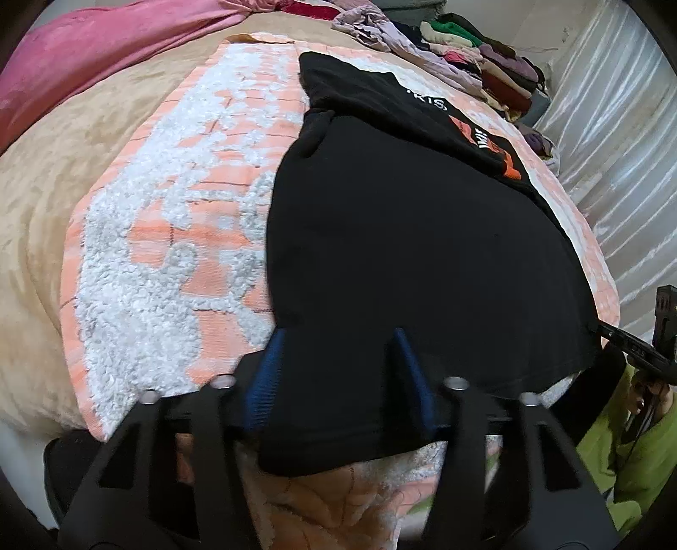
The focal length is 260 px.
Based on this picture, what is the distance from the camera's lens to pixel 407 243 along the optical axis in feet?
0.510

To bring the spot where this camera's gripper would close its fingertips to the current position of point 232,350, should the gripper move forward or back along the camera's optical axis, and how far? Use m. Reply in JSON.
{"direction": "back", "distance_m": 0.024}

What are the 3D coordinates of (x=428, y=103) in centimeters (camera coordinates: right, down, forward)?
(15.0, -27.4, 34.8)

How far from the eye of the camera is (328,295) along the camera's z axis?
0.124 metres

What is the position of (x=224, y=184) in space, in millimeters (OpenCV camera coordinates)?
(-69, -52, 144)

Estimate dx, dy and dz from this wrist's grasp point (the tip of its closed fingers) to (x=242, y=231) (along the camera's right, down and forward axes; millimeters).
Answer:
(-51, -55, 4)

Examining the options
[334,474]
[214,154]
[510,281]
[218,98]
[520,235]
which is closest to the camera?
[334,474]

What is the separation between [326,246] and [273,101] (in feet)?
0.633

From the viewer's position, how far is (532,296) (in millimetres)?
187

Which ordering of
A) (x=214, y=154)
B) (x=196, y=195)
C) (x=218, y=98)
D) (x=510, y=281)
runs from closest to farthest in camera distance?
(x=196, y=195) → (x=214, y=154) → (x=510, y=281) → (x=218, y=98)

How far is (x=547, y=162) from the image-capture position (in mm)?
1192

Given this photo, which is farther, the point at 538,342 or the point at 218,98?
the point at 218,98

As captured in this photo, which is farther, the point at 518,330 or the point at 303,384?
the point at 518,330

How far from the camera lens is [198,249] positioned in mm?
119

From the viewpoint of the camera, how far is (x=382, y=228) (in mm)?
153

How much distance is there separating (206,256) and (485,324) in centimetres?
17.4

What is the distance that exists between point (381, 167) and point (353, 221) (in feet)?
0.220

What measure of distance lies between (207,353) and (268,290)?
43 mm

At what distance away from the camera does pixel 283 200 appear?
0.135 m

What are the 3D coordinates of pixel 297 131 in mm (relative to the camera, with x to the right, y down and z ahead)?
(-35, -120, 203)

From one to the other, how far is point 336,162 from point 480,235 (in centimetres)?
12.8

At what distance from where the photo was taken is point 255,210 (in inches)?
5.62

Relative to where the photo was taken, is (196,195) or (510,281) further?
(510,281)

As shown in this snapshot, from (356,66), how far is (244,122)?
1.233 ft

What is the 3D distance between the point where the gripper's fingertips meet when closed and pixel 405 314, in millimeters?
38

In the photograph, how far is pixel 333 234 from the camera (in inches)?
5.47

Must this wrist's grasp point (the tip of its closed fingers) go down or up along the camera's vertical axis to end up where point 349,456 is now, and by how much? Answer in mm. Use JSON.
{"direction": "down", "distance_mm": 47}
